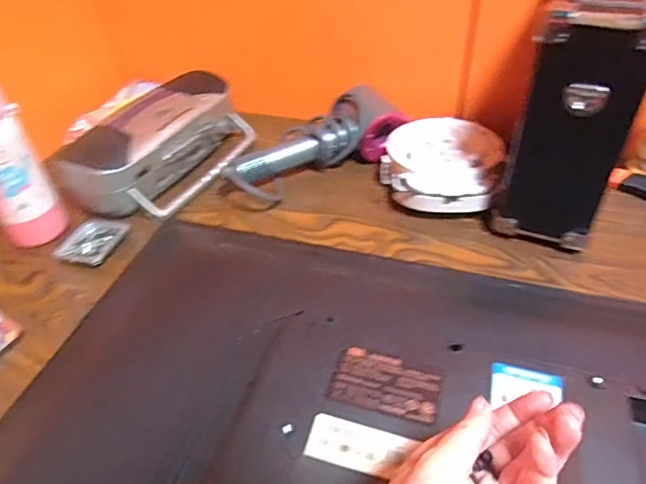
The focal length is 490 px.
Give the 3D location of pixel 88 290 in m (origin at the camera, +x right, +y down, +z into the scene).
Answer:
(-0.261, 0.054, 0.536)

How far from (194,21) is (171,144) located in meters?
0.39

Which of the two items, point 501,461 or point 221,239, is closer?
point 501,461

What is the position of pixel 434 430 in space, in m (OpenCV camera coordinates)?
(0.075, 0.127, 0.338)

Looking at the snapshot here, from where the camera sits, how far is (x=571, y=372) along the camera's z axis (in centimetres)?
37.3

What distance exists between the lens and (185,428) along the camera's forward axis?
38.3 cm

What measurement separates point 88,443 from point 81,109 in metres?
0.68

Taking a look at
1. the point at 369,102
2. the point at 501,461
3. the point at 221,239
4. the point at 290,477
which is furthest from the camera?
the point at 369,102

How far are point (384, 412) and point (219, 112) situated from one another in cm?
49.5

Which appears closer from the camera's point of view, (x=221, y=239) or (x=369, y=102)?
(x=221, y=239)

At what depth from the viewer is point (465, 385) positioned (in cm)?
36.3

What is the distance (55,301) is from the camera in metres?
0.53

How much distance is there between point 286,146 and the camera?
0.64 meters

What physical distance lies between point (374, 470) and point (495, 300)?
0.23 metres

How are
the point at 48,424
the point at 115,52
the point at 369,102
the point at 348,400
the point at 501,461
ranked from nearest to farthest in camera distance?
1. the point at 501,461
2. the point at 348,400
3. the point at 48,424
4. the point at 369,102
5. the point at 115,52

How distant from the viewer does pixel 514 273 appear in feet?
1.76

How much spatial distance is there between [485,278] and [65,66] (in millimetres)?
775

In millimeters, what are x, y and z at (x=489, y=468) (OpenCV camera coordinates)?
(82, 111, 247)

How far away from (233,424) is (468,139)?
450mm

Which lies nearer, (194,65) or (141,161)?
(141,161)

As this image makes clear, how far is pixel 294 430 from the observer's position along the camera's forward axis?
0.34 m

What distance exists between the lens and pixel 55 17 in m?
0.81

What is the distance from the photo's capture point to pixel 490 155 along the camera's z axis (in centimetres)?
60.1
